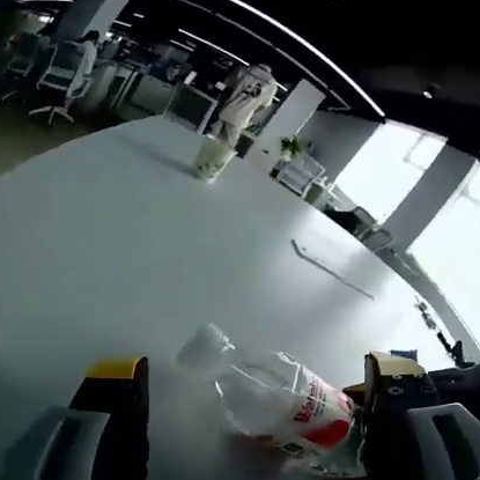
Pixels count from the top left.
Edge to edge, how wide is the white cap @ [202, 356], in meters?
About 0.026m.
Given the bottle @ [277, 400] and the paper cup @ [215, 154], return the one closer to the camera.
The bottle.
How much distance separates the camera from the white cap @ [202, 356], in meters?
About 0.129m.
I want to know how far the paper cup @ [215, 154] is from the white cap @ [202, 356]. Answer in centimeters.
About 39.2cm.
